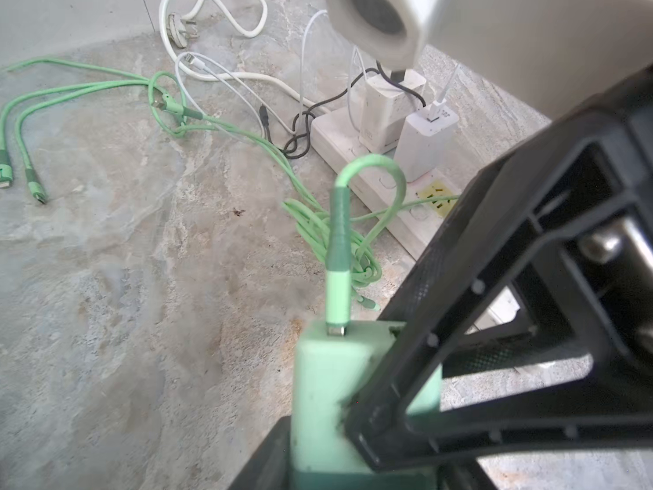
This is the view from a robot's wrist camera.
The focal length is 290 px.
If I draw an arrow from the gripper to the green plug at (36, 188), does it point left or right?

left

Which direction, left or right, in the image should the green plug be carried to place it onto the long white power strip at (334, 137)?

right

